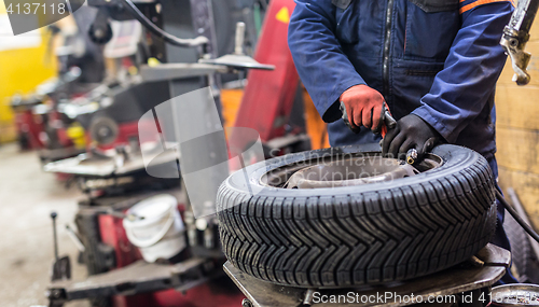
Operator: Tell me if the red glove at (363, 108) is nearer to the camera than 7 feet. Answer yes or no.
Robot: Yes.
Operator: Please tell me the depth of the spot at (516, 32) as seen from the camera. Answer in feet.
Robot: 4.0 feet.
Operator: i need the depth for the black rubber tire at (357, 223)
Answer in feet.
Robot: 3.7 feet.
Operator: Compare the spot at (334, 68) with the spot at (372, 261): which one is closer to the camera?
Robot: The spot at (372, 261).
